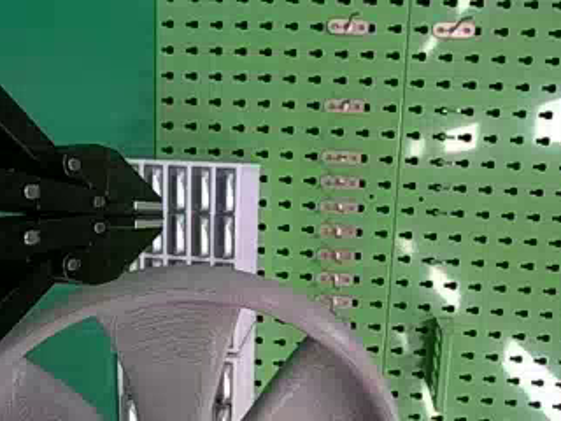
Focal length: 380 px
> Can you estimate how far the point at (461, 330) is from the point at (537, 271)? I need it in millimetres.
193 millimetres.
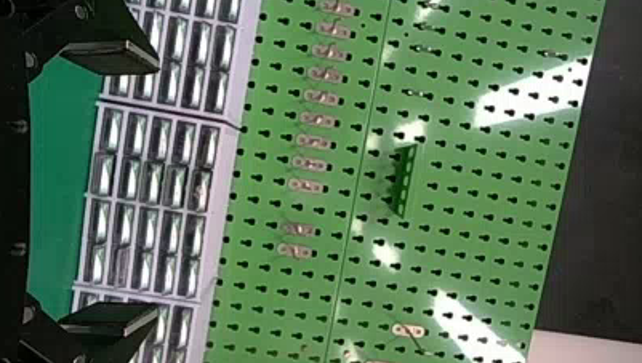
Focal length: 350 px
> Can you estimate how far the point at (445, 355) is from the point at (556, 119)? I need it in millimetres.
621 millimetres.
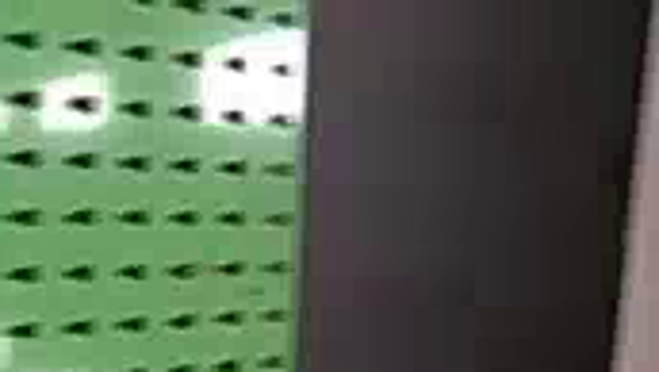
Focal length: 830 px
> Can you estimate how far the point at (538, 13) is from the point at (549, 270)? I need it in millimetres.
344 millimetres.
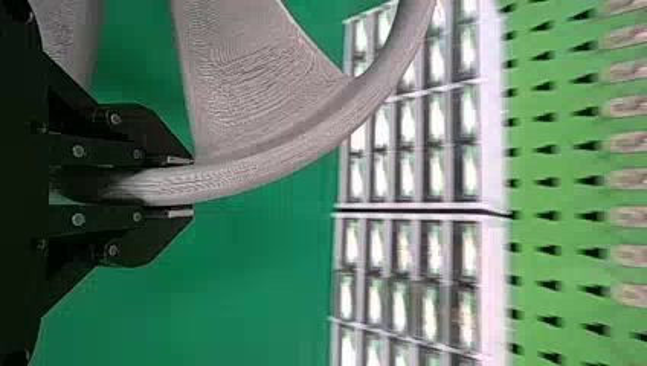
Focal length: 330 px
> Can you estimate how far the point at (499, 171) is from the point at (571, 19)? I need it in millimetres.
258 millimetres.
